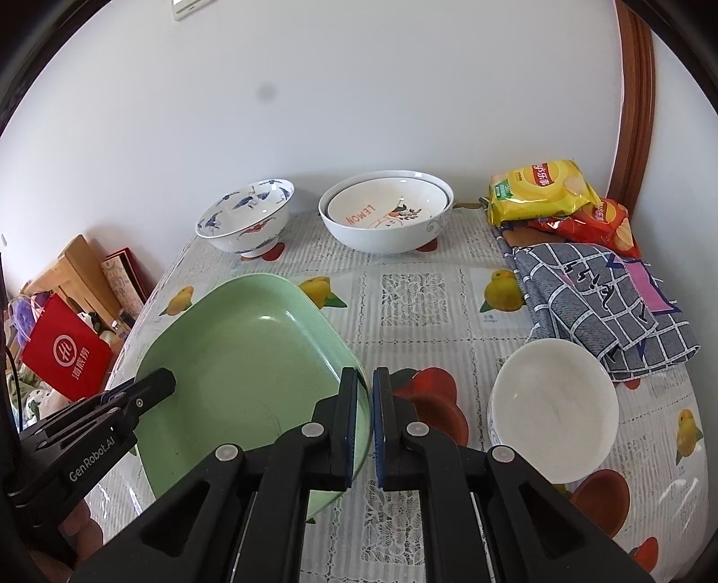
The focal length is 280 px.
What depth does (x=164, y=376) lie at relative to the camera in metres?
0.14

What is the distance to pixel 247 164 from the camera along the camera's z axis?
453 mm

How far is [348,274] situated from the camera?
1.201 feet

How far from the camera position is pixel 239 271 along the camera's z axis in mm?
420

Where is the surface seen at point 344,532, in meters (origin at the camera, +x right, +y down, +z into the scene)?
(-0.017, 0.188, 0.173)

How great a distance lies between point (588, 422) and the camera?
0.19 metres

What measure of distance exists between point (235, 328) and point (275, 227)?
0.27 m

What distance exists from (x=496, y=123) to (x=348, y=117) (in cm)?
26.2

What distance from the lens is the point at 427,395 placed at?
22.0 centimetres

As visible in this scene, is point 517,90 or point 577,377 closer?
point 577,377

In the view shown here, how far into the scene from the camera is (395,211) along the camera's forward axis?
17.44 inches

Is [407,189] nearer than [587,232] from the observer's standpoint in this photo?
No

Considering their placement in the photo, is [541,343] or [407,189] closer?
[541,343]

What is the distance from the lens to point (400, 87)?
0.35 m

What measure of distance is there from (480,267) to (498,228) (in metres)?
0.10

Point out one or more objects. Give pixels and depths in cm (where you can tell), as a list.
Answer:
- plain white bowl (554,406): 20.8 cm
- small brown dish (599,502)
- folded checked cloth (601,300): 24.6 cm

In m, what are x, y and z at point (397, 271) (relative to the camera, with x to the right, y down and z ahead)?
(0.043, -0.044, 0.355)

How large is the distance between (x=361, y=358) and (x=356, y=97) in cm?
41.0
